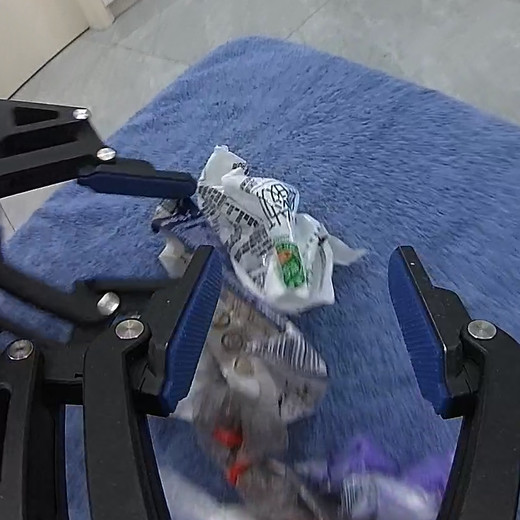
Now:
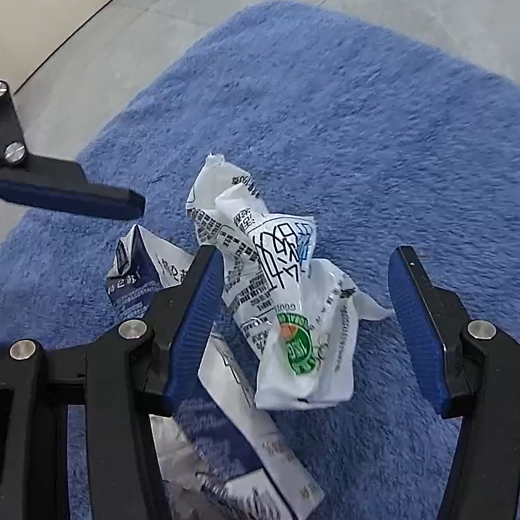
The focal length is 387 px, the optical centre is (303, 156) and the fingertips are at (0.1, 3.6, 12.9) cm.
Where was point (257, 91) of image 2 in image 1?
[242, 108]
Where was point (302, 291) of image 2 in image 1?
[290, 232]
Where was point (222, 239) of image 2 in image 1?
[226, 209]
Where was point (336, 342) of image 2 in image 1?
[318, 272]
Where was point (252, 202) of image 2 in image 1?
[249, 179]
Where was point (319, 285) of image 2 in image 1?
[303, 232]
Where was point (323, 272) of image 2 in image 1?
[306, 222]
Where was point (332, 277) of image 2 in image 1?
[312, 226]
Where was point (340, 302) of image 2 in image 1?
[319, 245]
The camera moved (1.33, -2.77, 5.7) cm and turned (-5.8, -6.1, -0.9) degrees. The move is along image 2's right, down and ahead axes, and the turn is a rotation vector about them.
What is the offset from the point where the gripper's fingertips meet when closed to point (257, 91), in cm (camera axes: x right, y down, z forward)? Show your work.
Match in image 1: (242, 108)
Lens distortion: small
Without the rotation = (242, 108) rotated by (5.8, 6.1, 0.9) degrees = (284, 68)
Parallax in x = 284 - 257 = 27 px
Pixels from centre = 284 - 303 = -19 px
Depth = (focal length * move right - pixels from centre * move ahead) / parallax = (387 * 1.33 - (-19) * 5.7) / 27 = (514.71 - (-108.3)) / 27 = 623.01 / 27 = 23.1 cm
Right of the camera = (x - centre x) * depth / focal length = (257 - 303) * 23.1 / 387 = -2.7 cm
Down from the camera = (y - centre y) * depth / focal length = (91 - 156) * 23.1 / 387 = -3.9 cm
Offset = (right, down, depth) - fingertips = (-2.7, -3.9, 23.1) - (0.1, 3.6, 12.9) = (-2.8, -7.5, 10.2) cm
Between the fingers? no
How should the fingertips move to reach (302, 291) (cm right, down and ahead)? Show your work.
Match in image 1: (290, 232)
Lens distortion: small
Without the rotation = (290, 232) rotated by (5.8, 6.1, 0.9) degrees = (330, 192)
Parallax in y = 192 - 291 = -99 px
Pixels from centre = 192 - 156 = 36 px
Depth = (focal length * move down - pixels from centre * move ahead) / parallax = (387 * (-2.77) - 36 * 5.7) / (-99) = (-1071.99 - 205.2) / (-99) = -1277.19 / (-99) = 12.9 cm
Right of the camera ~ -0.1 cm
Down from the camera ~ 4.7 cm
Offset = (right, down, depth) - fingertips = (-0.1, 4.7, 12.9) - (0.1, 3.6, 12.9) = (-0.2, 1.1, 0.0) cm
Between the fingers? maybe
